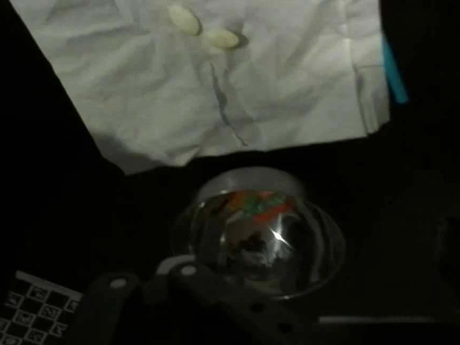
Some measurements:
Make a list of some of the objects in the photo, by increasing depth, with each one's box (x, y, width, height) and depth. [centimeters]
1. white oval pill: [167, 5, 34, 31], 22.2 cm
2. white oval pill: [206, 29, 34, 20], 22.9 cm
3. blue plastic stick: [382, 36, 27, 68], 23.9 cm
4. white paper napkin: [12, 0, 377, 173], 25.7 cm
5. shiny metal bowl: [172, 190, 174, 109], 30.8 cm

